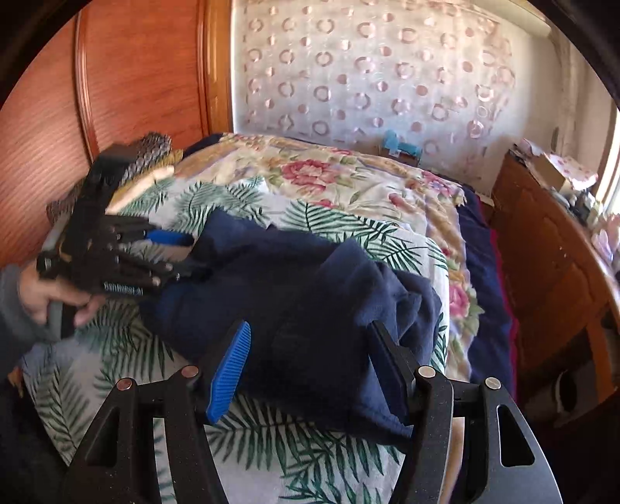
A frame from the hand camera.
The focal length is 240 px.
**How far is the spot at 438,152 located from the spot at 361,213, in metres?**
Approx. 1.272m

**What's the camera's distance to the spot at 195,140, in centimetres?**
Approx. 115.2cm

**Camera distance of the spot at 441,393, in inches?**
Approx. 2.6in

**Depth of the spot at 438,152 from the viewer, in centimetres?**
Approx. 155.9cm

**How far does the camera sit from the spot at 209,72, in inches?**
Approx. 37.8in

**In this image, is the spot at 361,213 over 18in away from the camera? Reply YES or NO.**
YES

